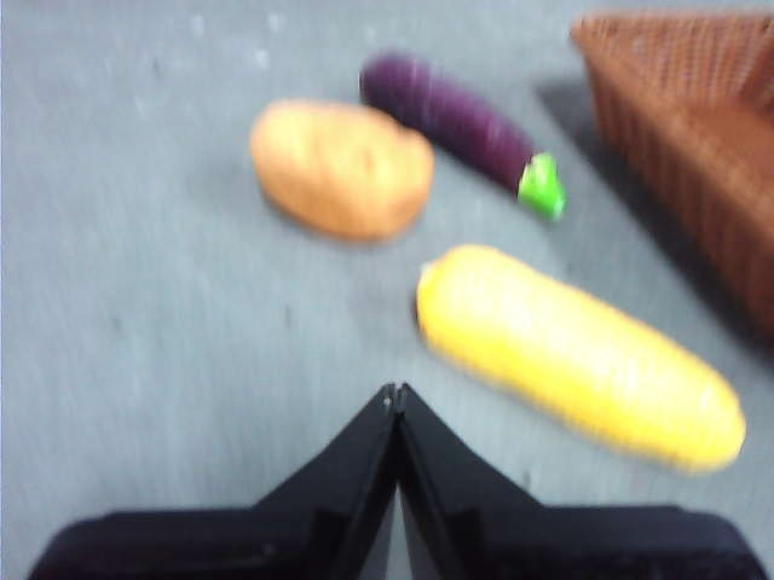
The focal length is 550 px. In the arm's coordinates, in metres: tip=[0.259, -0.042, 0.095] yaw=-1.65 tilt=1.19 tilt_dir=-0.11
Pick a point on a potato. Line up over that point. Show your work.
Potato: pixel (342, 168)
Spot straight below the gripper: (378, 545)
Gap right in the image ≈ -0.024 m
Gap up in the image ≈ 0.147 m
Image right, in the arm's axes = (cos(yaw), sin(yaw)) = (cos(-1.65), sin(-1.65)) = (-0.079, -0.997)
Image up, in the arm's axes = (-sin(yaw), cos(yaw)) = (0.997, -0.079)
Move = gap right * image right + gap up * image up = -0.024 * (-0.079, -0.997) + 0.147 * (0.997, -0.079) = (0.148, 0.012) m
Goal = tip + move = (0.259, -0.042) + (0.148, 0.012) = (0.407, -0.030) m
Length of the move = sqrt(0.148^2 + 0.012^2) = 0.148 m
Lined up already (within 0.02 m)? 0.148 >= 0.02, so no
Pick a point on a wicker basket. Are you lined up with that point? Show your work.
Wicker basket: pixel (681, 81)
Spot straight below the gripper: (378, 545)
Gap right in the image ≈ 0.215 m
Gap up in the image ≈ 0.329 m
Image right, in the arm's axes = (cos(yaw), sin(yaw)) = (cos(-1.65), sin(-1.65)) = (-0.079, -0.997)
Image up, in the arm's axes = (-sin(yaw), cos(yaw)) = (0.997, -0.079)
Move = gap right * image right + gap up * image up = 0.215 * (-0.079, -0.997) + 0.329 * (0.997, -0.079) = (0.311, -0.240) m
Goal = tip + move = (0.259, -0.042) + (0.311, -0.240) = (0.570, -0.282) m
Length of the move = sqrt(0.311^2 + (-0.240)^2) = 0.393 m
Lined up (within 0.02 m)? 0.393 >= 0.02, so no
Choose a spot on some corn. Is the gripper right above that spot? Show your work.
Corn: pixel (593, 365)
Spot straight below the gripper: (378, 545)
Gap right in the image ≈ 0.077 m
Gap up in the image ≈ 0.054 m
Image right, in the arm's axes = (cos(yaw), sin(yaw)) = (cos(-1.65), sin(-1.65)) = (-0.079, -0.997)
Image up, in the arm's axes = (-sin(yaw), cos(yaw)) = (0.997, -0.079)
Move = gap right * image right + gap up * image up = 0.077 * (-0.079, -0.997) + 0.054 * (0.997, -0.079) = (0.048, -0.081) m
Goal = tip + move = (0.259, -0.042) + (0.048, -0.081) = (0.307, -0.123) m
Length of the move = sqrt(0.048^2 + (-0.081)^2) = 0.094 m
Lined up (within 0.02 m)? 0.094 >= 0.02, so no
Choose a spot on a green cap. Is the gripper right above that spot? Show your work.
Green cap: pixel (541, 190)
Spot straight below the gripper: (378, 545)
Gap right in the image ≈ 0.086 m
Gap up in the image ≈ 0.191 m
Image right, in the arm's axes = (cos(yaw), sin(yaw)) = (cos(-1.65), sin(-1.65)) = (-0.079, -0.997)
Image up, in the arm's axes = (-sin(yaw), cos(yaw)) = (0.997, -0.079)
Move = gap right * image right + gap up * image up = 0.086 * (-0.079, -0.997) + 0.191 * (0.997, -0.079) = (0.184, -0.101) m
Goal = tip + move = (0.259, -0.042) + (0.184, -0.101) = (0.443, -0.143) m
Length of the move = sqrt(0.184^2 + (-0.101)^2) = 0.210 m
Lined up (within 0.02 m)? 0.210 >= 0.02, so no
